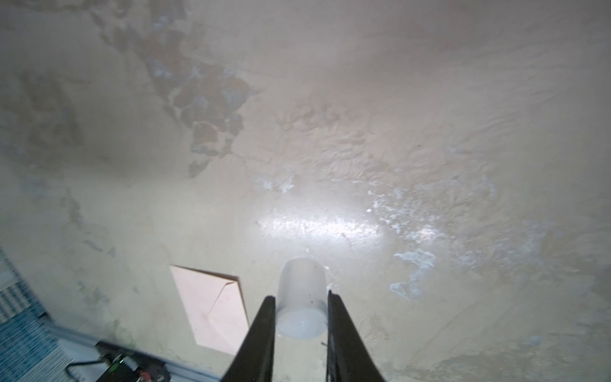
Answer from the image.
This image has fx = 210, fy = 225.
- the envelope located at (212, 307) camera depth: 31.3 centimetres.
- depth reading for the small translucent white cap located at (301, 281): 10.1 centimetres.
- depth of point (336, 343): 7.1 centimetres.
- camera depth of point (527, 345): 19.9 centimetres.
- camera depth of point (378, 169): 17.6 centimetres.
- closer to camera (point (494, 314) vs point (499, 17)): Point (499, 17).
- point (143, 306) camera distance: 37.6 centimetres.
